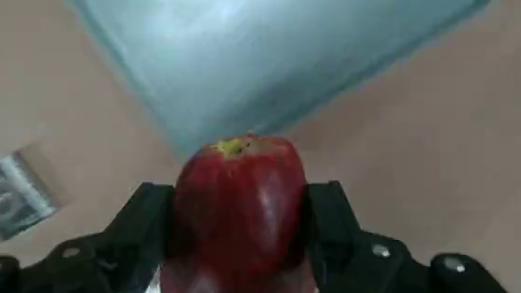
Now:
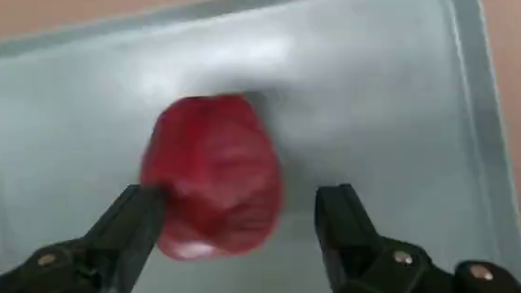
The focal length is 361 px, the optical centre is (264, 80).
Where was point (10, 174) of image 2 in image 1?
[126, 23]
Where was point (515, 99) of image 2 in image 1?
out of view
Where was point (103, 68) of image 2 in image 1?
out of view
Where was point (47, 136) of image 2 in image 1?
out of view
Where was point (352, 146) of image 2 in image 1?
out of view
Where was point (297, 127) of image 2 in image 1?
out of view
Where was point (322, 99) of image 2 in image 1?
out of view
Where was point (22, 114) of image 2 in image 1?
out of view
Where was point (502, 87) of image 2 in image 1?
out of view
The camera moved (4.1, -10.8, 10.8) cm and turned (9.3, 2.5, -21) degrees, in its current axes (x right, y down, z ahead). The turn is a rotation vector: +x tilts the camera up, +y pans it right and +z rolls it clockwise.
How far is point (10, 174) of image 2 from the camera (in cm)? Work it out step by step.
Match in image 1: (126, 23)
Lens distortion: small
Corrected for the turn = (126, 23) rotated by (-9.3, -2.5, 21) degrees = (130, 32)
Shift in y = 32 − 174 = -142 px
Pixels from centre = 32 − 80 = -48 px
Depth = (focal length × move down − pixels from centre × move ahead) ÷ shift = (361 × (-10.8) − (-48) × 10.8) ÷ (-142) = (-3898.8 − (-518.4)) ÷ (-142) = -3380.4 ÷ (-142) = 23.8 cm
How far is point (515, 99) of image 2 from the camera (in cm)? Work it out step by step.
Match in image 1: out of view, so can't triangulate
Depth by eye ≈ 24.3 cm
